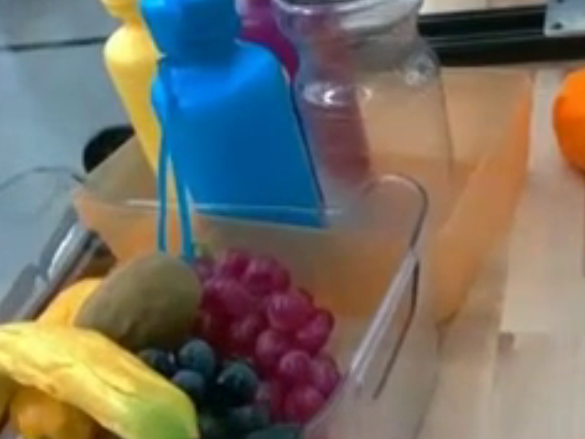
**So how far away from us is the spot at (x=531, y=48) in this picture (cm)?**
66.3 centimetres

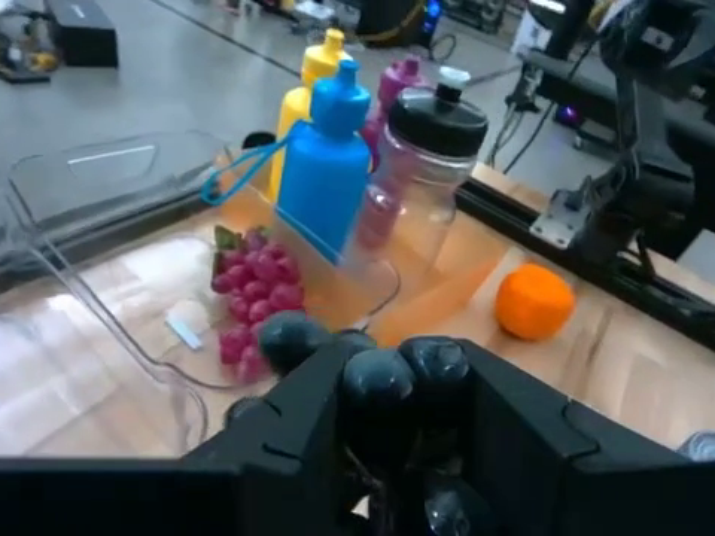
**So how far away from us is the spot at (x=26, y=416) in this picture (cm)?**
30.1 centimetres

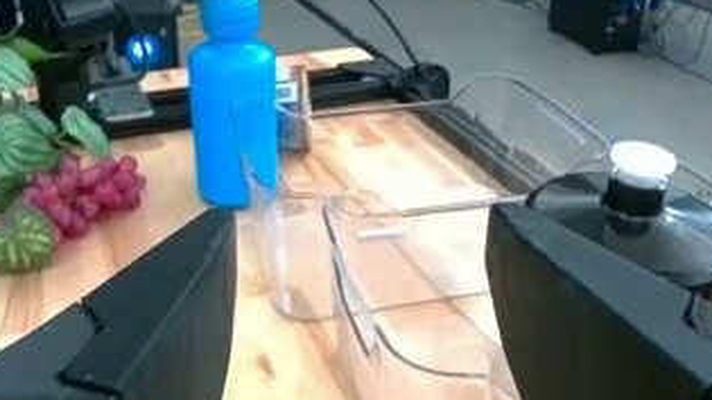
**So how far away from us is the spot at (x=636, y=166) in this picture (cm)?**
22.5 centimetres

